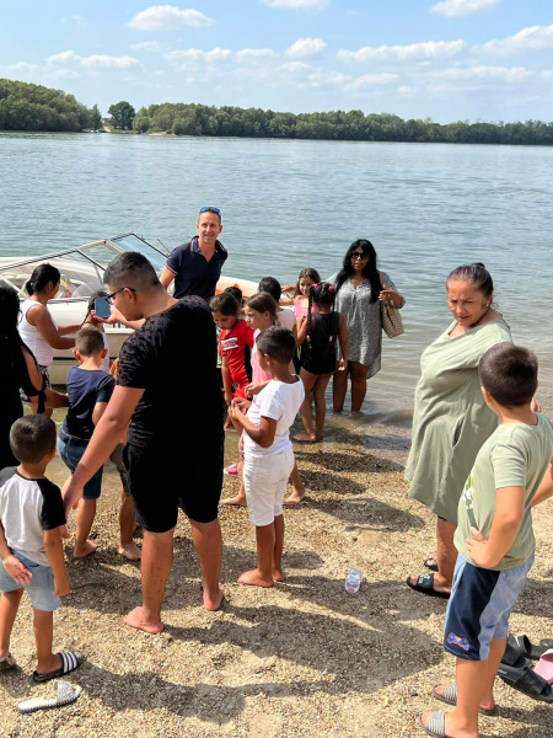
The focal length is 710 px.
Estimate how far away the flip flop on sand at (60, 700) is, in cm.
314.8
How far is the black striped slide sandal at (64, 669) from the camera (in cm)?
334.4
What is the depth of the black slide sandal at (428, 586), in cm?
403.1
